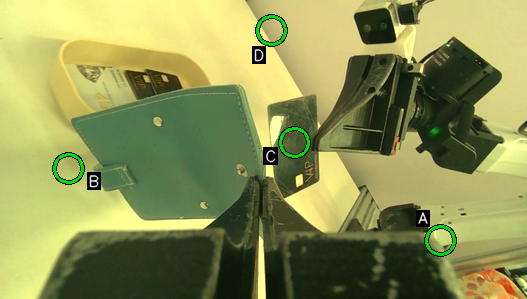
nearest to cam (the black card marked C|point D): black card marked C
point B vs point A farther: point A
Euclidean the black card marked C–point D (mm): 729
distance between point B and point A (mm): 536
